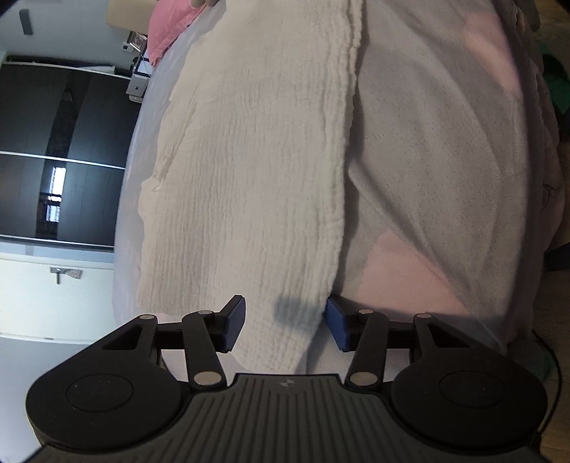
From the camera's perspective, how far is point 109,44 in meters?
1.46

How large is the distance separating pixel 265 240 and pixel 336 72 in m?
0.12

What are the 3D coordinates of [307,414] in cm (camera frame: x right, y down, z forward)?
(0.5, 3.9, 4.9)

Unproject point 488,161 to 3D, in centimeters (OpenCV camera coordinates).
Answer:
(8.3, -3.1, 8.3)

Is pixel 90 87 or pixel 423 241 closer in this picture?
pixel 423 241

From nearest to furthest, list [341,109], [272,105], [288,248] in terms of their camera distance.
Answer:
[341,109]
[288,248]
[272,105]

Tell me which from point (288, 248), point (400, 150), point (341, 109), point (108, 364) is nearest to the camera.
point (108, 364)

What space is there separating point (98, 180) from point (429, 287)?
272.2 centimetres

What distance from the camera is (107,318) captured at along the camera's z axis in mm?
2162

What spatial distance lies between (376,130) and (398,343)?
0.10 meters

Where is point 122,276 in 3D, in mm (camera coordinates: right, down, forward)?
(-637, 151, 880)

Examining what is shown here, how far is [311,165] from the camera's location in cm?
15.6

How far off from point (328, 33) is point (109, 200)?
263.6 cm

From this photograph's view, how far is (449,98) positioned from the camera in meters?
0.09

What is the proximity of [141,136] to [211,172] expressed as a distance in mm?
916

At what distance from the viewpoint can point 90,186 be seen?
197.9cm

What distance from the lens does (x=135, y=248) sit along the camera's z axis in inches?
24.16

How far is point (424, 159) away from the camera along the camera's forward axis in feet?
0.35

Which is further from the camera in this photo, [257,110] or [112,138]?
[112,138]

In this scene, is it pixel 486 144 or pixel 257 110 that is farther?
pixel 257 110

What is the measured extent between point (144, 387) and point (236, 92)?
0.26m

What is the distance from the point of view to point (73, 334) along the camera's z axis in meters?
1.91

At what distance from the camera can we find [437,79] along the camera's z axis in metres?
0.10
